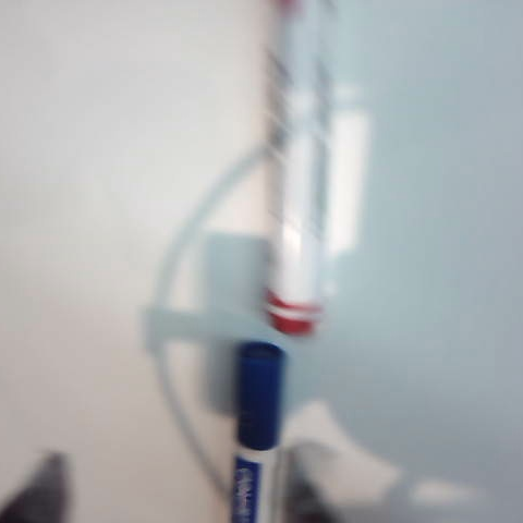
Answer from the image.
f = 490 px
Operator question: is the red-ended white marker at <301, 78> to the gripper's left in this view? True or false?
False.
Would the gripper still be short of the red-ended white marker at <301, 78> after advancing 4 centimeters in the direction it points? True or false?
True.
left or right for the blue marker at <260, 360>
Right.
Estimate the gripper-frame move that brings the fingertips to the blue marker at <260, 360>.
2.0 centimeters right, 2.1 centimeters down, 4.9 centimeters forward.
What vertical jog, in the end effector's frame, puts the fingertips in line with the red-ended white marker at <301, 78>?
5.6 centimeters up.
